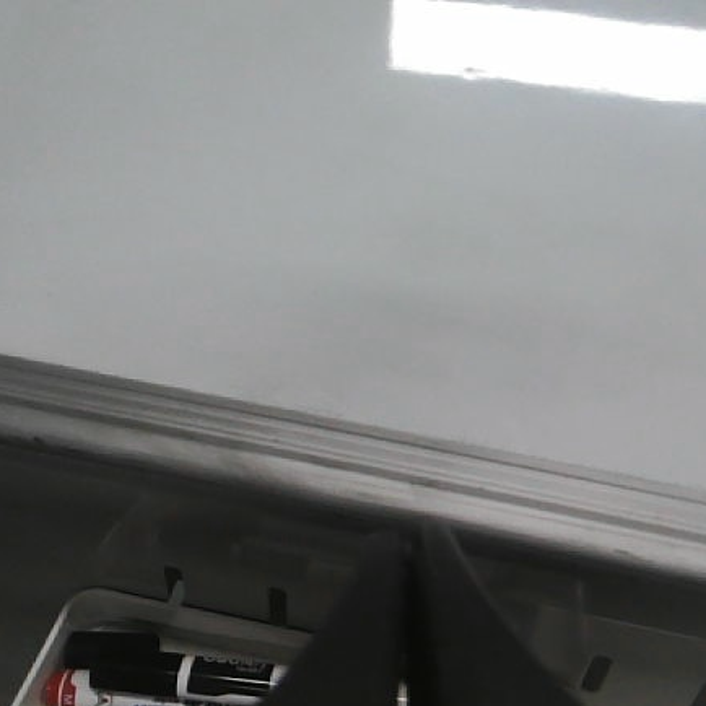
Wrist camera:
Query: Give me the side offset to the marker at (207, 679), measured from the fingertips. [centimetres]
Result: left by 6.3
Query: Based on the wrist camera, what up or down move of the end effector aligns it with the marker at (207, 679), in centimetres?
Result: down by 10.2
Query: How far ahead of the fingertips is the marker at (207, 679), measured along the gripper's pointing direction, in centimetres?
Result: 9.8
